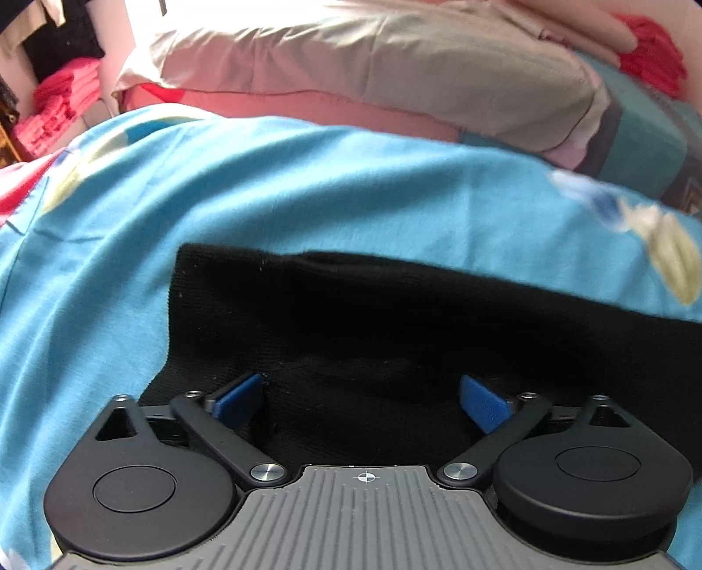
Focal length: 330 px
closer one? the pink cover @ (307, 110) / the light blue bedsheet @ (110, 246)
Answer: The closer one is the light blue bedsheet.
Tell me the distance between the camera and the beige pillow @ (373, 66).
Answer: It's 0.501 m away.
Has pixel (373, 443) got more than 0.09 m of space between it and the camera?
Answer: Yep
Compute the depth difference, pixel (451, 127) minus pixel (432, 237).
Answer: Depth difference is 0.386 m.
